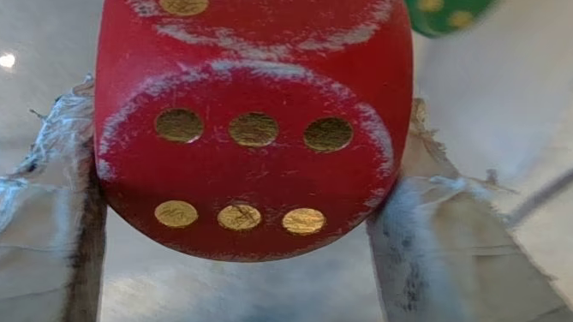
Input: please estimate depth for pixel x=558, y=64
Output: 0.396 m, roughly.
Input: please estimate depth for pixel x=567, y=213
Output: 0.563 m, roughly.
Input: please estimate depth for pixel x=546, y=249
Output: 0.593 m, roughly.
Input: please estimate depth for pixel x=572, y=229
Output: 0.594 m, roughly.
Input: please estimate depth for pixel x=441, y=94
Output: 0.354 m, roughly.
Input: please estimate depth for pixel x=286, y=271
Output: 0.409 m, roughly.
